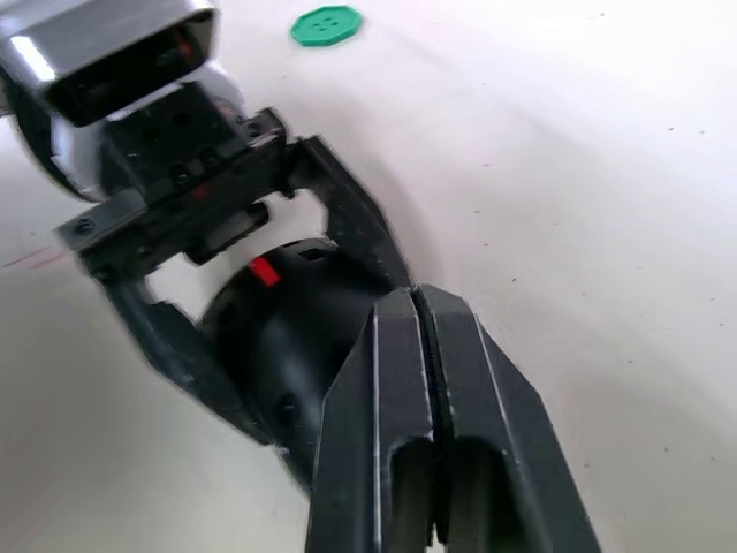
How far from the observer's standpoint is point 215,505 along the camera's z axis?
0.433 ft

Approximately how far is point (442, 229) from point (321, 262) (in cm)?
5.5

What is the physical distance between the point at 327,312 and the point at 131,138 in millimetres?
79

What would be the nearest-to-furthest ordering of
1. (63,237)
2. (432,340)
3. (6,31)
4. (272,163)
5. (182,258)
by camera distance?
1. (432,340)
2. (6,31)
3. (63,237)
4. (272,163)
5. (182,258)

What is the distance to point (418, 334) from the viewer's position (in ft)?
0.24

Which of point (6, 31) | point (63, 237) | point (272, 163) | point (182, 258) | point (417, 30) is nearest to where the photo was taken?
point (6, 31)

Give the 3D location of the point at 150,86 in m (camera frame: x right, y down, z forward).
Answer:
(-0.065, -0.055, 0.131)

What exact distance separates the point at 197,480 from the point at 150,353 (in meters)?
0.04

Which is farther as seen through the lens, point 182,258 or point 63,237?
point 182,258

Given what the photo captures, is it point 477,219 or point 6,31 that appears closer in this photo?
point 6,31

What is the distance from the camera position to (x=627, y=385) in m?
0.13

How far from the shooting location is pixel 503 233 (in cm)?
17.4

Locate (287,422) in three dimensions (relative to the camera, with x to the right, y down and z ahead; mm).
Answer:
(-22, 41, 123)

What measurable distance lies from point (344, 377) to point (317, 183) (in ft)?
0.36

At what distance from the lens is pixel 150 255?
148mm

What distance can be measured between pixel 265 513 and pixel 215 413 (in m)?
0.03

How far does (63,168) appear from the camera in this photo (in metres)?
0.15

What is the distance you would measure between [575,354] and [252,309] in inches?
4.09

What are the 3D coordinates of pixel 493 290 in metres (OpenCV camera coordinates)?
(0.045, 0.007, 0.160)

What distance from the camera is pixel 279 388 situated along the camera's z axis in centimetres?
12.8

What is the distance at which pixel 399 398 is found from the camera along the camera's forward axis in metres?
0.06

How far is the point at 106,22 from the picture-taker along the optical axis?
10.9 cm

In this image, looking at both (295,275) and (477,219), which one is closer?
(295,275)
